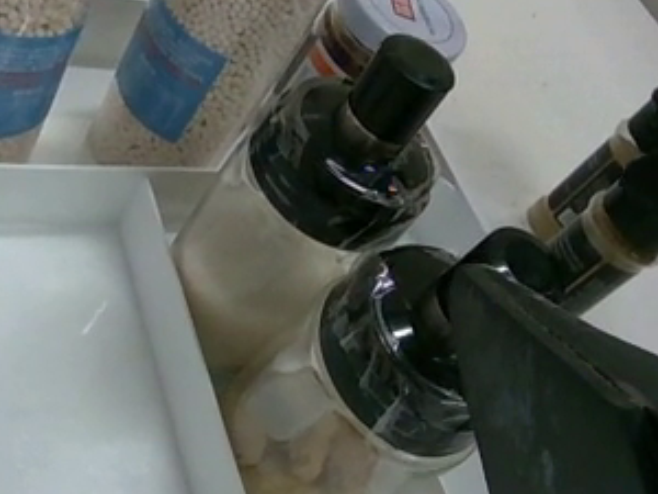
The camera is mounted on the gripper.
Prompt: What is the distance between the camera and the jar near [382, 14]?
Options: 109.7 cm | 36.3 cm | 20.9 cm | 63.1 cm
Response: 36.3 cm

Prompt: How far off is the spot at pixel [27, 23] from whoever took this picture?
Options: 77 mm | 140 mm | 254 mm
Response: 254 mm

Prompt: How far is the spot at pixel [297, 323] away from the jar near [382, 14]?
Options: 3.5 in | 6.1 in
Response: 6.1 in

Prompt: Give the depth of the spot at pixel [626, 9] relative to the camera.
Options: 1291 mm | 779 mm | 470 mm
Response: 779 mm

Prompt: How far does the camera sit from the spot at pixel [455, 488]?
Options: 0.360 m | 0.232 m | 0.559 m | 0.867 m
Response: 0.360 m

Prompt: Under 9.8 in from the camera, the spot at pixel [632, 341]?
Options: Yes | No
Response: No

